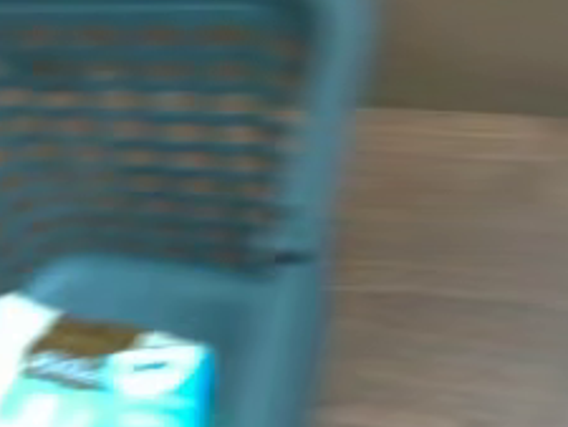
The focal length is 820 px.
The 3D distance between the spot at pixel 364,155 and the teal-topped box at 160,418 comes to 32.4 cm.
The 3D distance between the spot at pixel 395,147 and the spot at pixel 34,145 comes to 28.5 cm.
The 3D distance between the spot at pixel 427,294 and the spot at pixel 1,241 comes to 29.5 cm.
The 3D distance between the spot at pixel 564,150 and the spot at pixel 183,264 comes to 29.4 cm.
